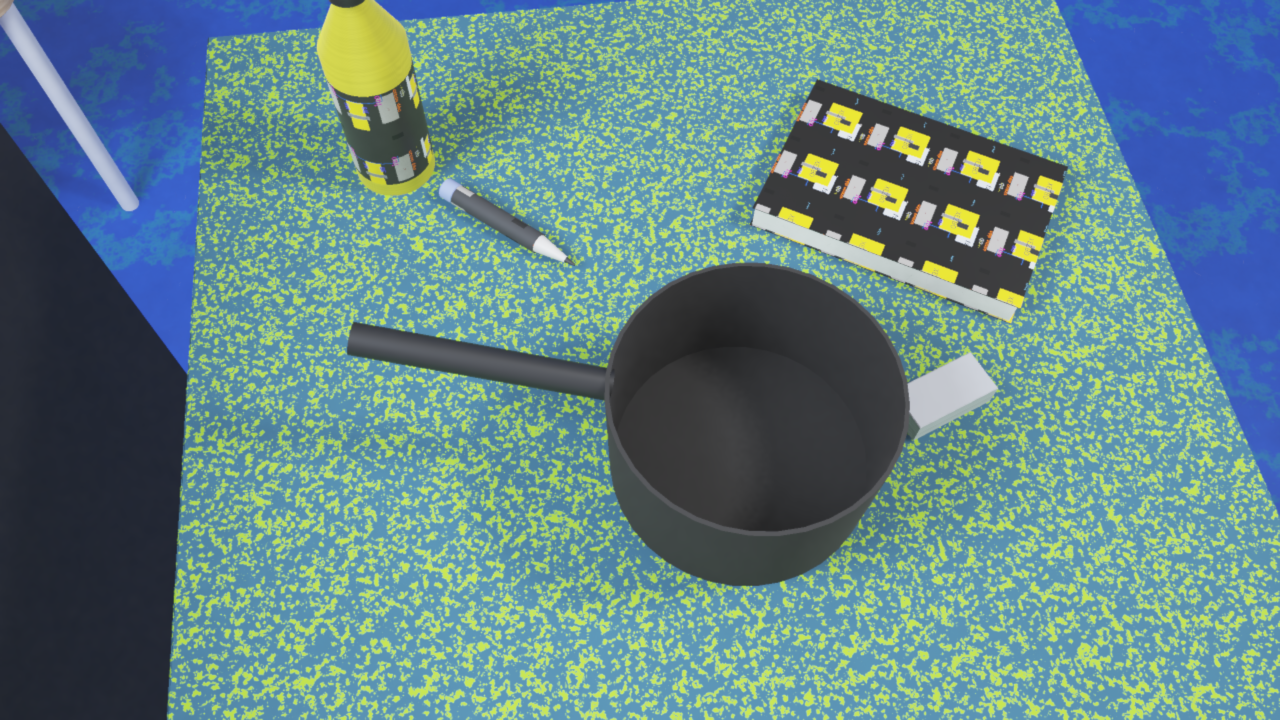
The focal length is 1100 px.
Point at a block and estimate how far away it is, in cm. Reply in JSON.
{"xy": [947, 394], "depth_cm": 82.6}
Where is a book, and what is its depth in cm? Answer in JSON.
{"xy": [911, 199], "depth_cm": 90.9}
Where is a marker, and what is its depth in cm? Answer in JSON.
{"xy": [500, 220], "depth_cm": 90.1}
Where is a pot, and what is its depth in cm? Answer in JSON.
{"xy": [723, 414], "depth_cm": 83.6}
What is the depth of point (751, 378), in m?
0.851
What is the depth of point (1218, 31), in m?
2.041
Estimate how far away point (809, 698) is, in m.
0.741
